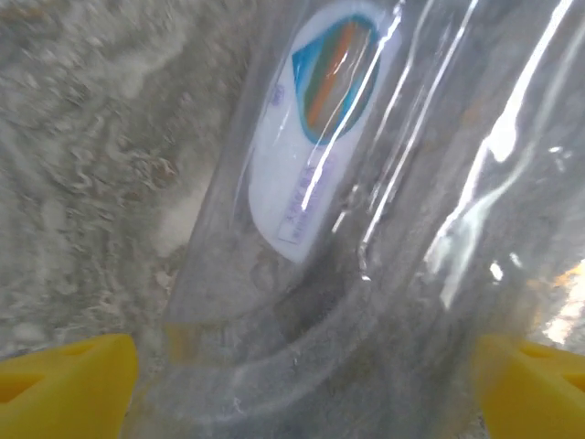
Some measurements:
> What distance separates the bottle at x=366, y=183 from the camera? (in centimeters) Just the number.
9.0
> What distance separates pixel x=541, y=266 from the camera? (in centimeters) Just the number.
8.8
> What distance separates pixel x=99, y=266 from the camera? (in centimeters) Just the number.
10.5
> What distance separates pixel x=446, y=270 from the camera? (in centimeters) Just the number.
9.1
> What distance separates pixel x=76, y=174 from the camera? (in centimeters) Just the number.
10.0
> What distance separates pixel x=349, y=414 from the camera? (in centimeters) Just the number.
10.3
> From the camera, how far is pixel x=216, y=264? (in centimeters) Just the number.
10.0
